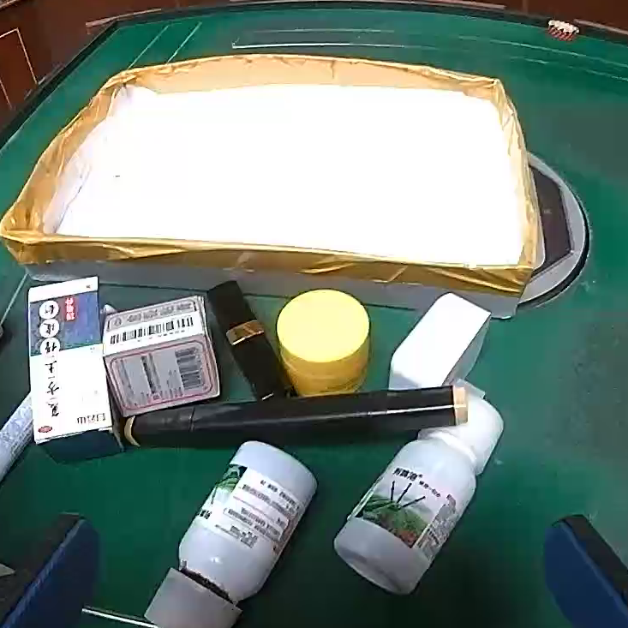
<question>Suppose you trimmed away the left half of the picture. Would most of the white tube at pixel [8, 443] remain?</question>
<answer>no</answer>
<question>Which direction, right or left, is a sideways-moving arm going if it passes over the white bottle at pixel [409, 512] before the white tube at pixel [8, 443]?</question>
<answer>left</answer>
